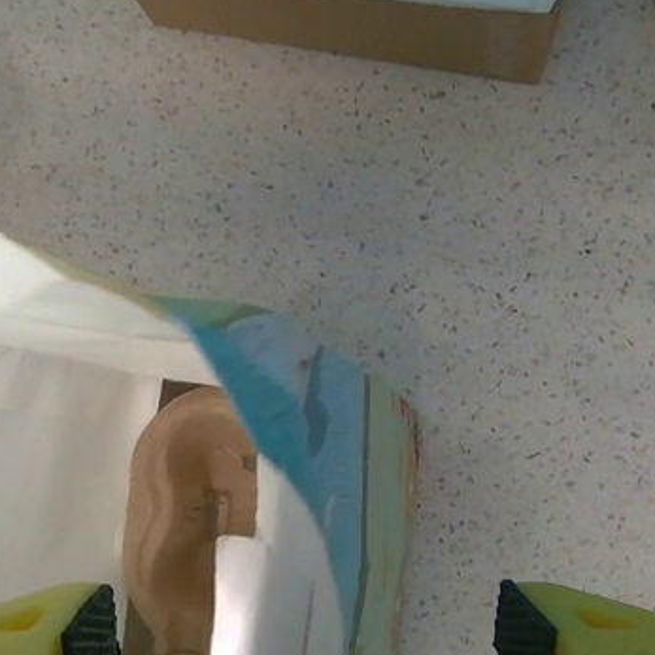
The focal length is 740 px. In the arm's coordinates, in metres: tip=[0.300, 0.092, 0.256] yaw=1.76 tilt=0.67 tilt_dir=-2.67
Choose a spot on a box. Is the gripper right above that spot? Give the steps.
Box: at (472, 42)
Spot straight below the gripper: (421, 518)
Offset right in the image ≈ 0.033 m
Offset up in the image ≈ 0.205 m
Image right, in the arm's axes = (cos(yaw), sin(yaw)) = (cos(1.76), sin(1.76)) = (-0.188, 0.982)
Image up, in the arm's axes = (-sin(yaw), cos(yaw)) = (-0.982, -0.188)
Move = offset right × image right + offset up × image up = 0.033 × (-0.188, 0.982) + 0.205 × (-0.982, -0.188) = (-0.208, -0.006) m
Target = tip + move = (0.300, 0.092) + (-0.208, -0.006) = (0.092, 0.086) m
Length of the move = √((-0.208)² + (-0.006)²) = 0.208 m
Lined up (within 0.02 m)? 0.208 ≥ 0.02, so no
